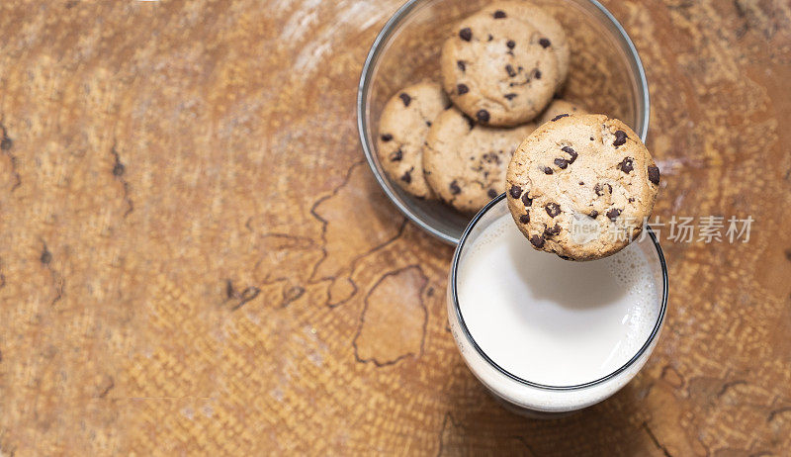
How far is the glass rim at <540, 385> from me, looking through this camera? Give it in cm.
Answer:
About 42.3 cm.
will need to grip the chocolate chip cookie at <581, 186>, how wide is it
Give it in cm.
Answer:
About 5.4 cm.
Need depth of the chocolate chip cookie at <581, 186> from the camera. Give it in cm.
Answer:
About 41.4 cm.
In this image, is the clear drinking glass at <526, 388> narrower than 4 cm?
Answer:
No.
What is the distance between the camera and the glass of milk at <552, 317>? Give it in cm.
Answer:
About 45.0 cm.
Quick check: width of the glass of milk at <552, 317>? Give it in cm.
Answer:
About 8.3 cm.
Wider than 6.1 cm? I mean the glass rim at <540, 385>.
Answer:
Yes.
